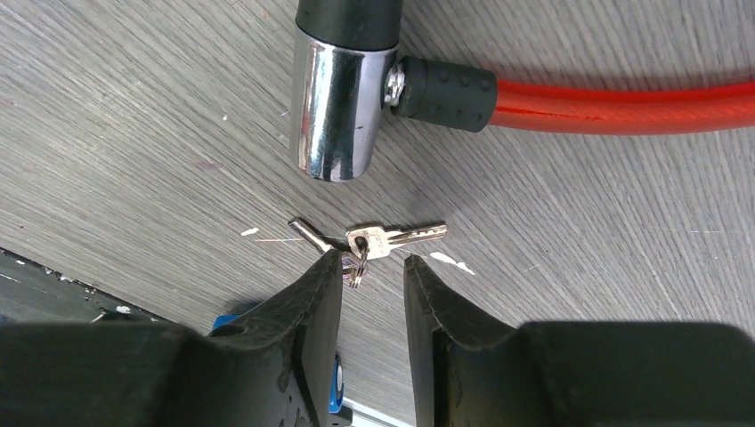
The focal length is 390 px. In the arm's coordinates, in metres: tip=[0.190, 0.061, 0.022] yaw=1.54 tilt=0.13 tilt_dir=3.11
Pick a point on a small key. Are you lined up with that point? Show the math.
Small key: at (384, 239)
Where the gripper would land: (372, 234)
Gap right in the image ~ 0.005 m
Gap up in the image ~ -0.004 m
Image right, in the arm's axes = (cos(yaw), sin(yaw)) = (cos(1.54), sin(1.54)) = (0.031, 1.000)
Image up, in the arm's axes = (-sin(yaw), cos(yaw)) = (-1.000, 0.031)
Move = gap right * image right + gap up * image up = 0.005 * (0.031, 1.000) + (-0.004) * (-1.000, 0.031) = (0.004, 0.005) m
New position = tip + move = (0.190, 0.061) + (0.004, 0.005) = (0.194, 0.066) m
Length of the move = sqrt(0.004**2 + 0.005**2) = 0.006 m
Lined up (within 0.02 m)? 0.006 < 0.02, so yes
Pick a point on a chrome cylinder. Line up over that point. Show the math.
Chrome cylinder: at (339, 75)
Where the gripper would land: (372, 234)
Gap right in the image ~ -0.006 m
Gap up in the image ~ 0.078 m
Image right, in the arm's axes = (cos(yaw), sin(yaw)) = (cos(1.54), sin(1.54)) = (0.031, 1.000)
Image up, in the arm's axes = (-sin(yaw), cos(yaw)) = (-1.000, 0.031)
Move = gap right * image right + gap up * image up = -0.006 * (0.031, 1.000) + 0.078 * (-1.000, 0.031) = (-0.078, -0.004) m
New position = tip + move = (0.190, 0.061) + (-0.078, -0.004) = (0.112, 0.057) m
Length of the move = sqrt((-0.078)**2 + (-0.004)**2) = 0.078 m
Lined up to begin with (within 0.02 m)? 0.078 >= 0.02, so no
